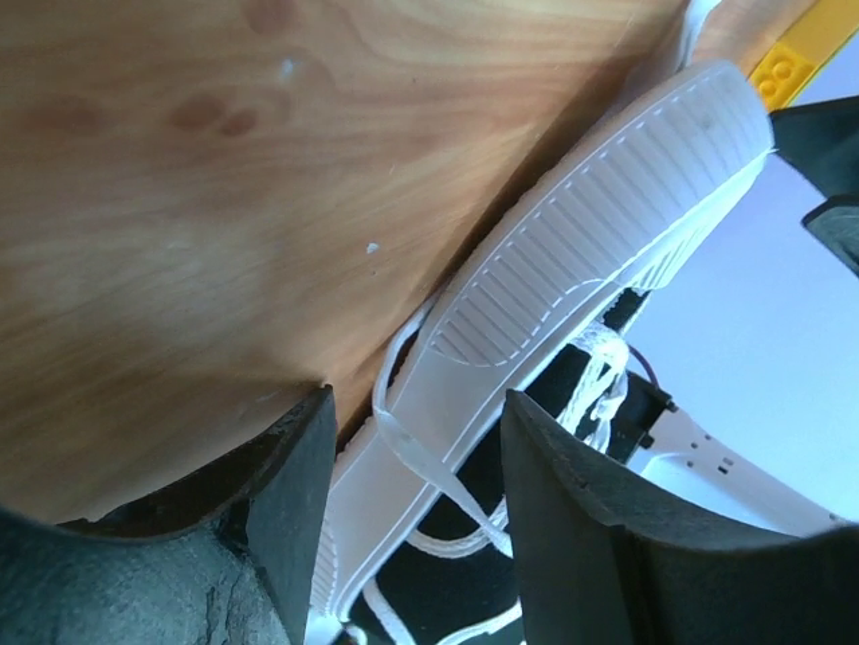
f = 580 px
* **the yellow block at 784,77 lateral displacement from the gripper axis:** right by 9.9 inches
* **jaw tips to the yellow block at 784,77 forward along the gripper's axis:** 12.1 inches
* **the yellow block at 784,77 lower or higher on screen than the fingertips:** higher
